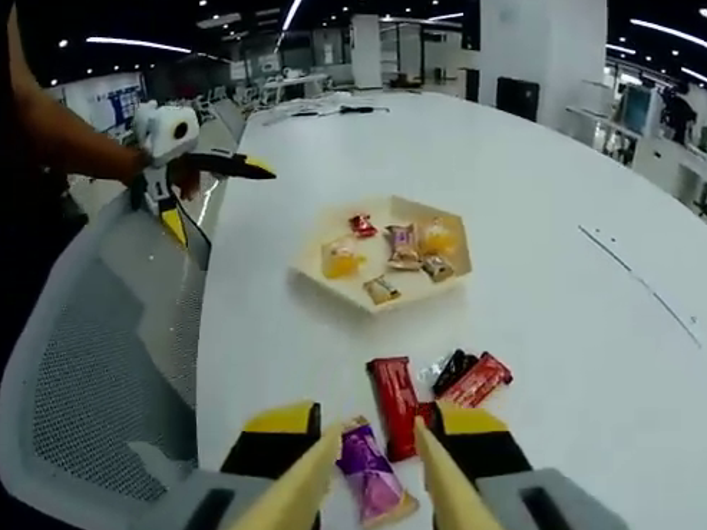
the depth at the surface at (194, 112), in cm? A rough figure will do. 31
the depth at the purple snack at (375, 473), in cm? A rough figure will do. 17
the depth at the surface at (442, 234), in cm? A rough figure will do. 36
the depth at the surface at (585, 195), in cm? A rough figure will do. 49
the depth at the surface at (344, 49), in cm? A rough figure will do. 550
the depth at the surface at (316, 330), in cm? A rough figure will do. 30
